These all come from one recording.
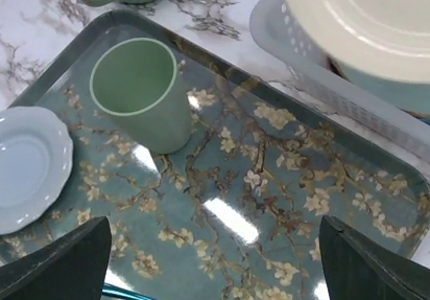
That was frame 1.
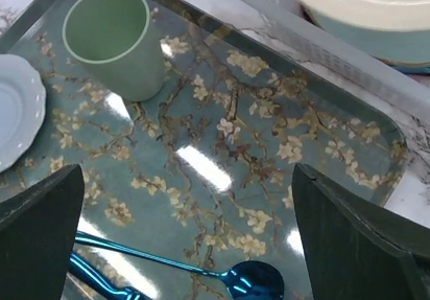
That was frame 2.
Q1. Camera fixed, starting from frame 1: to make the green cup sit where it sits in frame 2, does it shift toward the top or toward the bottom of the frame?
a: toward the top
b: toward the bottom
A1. a: toward the top

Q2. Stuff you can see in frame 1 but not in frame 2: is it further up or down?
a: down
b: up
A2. b: up

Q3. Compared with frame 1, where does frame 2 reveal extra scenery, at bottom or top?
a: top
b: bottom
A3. b: bottom

